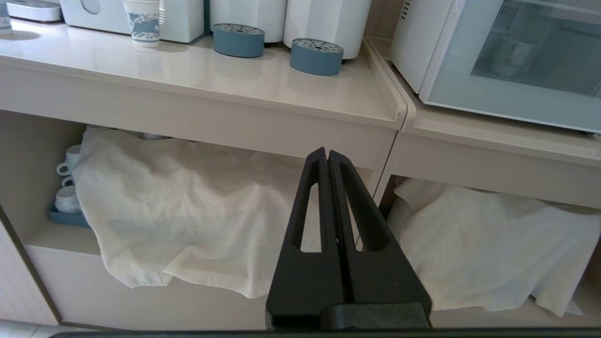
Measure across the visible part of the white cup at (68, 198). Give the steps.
Physical size: about 7.2 cm
Edges: (68, 186), (68, 212)
Size in the image = 212 - 186 = 26 px
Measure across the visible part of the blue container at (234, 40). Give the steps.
Physical size: about 11.3 cm
Edges: (213, 38), (263, 43)
Size in the image = sqrt((263 - 213)^2 + (43 - 38)^2) = 50 px
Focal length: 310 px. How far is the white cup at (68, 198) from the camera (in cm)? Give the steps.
Depth = focal length * physical size / size in the image = 310 * 7.2 / 26 = 85.8 cm
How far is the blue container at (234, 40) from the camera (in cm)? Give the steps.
Depth = focal length * physical size / size in the image = 310 * 11.3 / 50 = 70.1 cm
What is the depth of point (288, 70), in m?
0.663
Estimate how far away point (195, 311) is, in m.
0.890
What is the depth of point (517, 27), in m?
0.502
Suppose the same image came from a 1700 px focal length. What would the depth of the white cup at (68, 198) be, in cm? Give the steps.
Depth = focal length * physical size / size in the image = 1700 * 7.2 / 26 = 470.8 cm
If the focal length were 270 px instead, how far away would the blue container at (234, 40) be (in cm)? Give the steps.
Depth = focal length * physical size / size in the image = 270 * 11.3 / 50 = 61.0 cm
